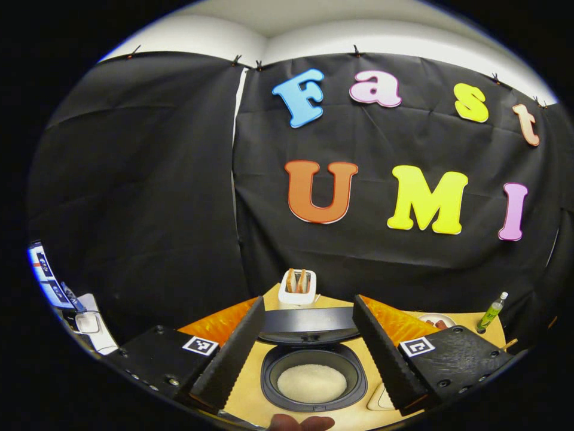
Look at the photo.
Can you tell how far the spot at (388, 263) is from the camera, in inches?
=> Approx. 27.4in.
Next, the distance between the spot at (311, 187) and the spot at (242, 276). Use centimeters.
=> Approx. 68.7cm.
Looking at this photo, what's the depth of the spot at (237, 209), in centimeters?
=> Approx. 96.3cm.
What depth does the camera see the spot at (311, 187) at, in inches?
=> Approx. 32.0in.
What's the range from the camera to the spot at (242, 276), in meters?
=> Approx. 1.035m.
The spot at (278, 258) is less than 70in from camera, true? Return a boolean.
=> True
